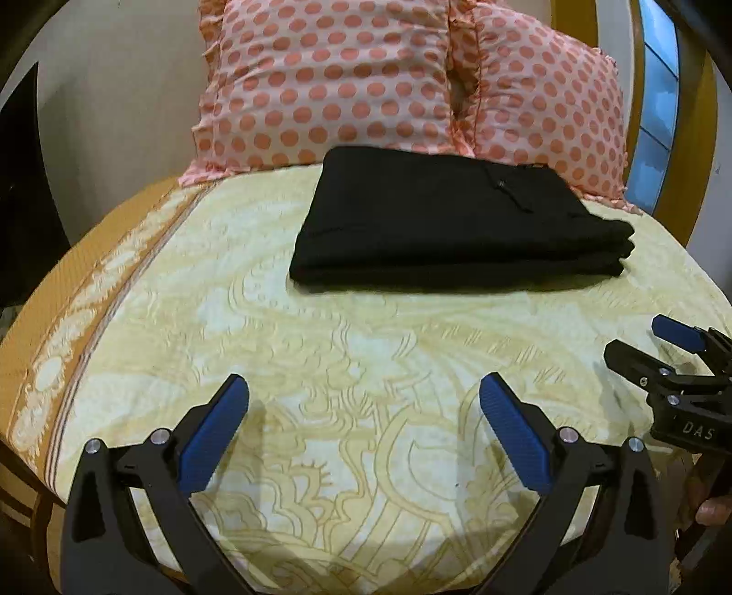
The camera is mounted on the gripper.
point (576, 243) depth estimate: 16.8 cm.
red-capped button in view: False.
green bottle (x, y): Not found.
